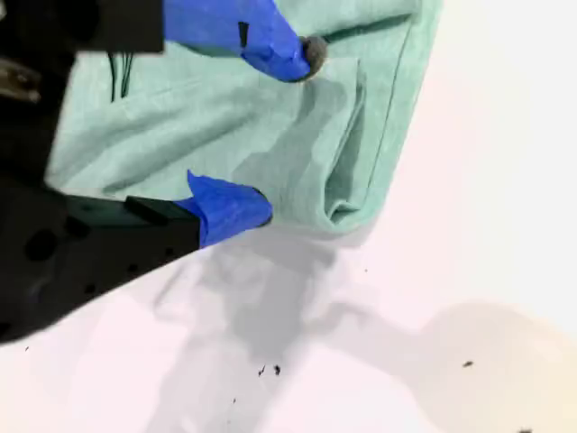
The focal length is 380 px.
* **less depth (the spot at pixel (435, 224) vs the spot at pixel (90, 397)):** The spot at pixel (435, 224).
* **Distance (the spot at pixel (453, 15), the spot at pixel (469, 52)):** 1.4 cm.
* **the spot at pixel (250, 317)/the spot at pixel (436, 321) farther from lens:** The spot at pixel (250, 317).
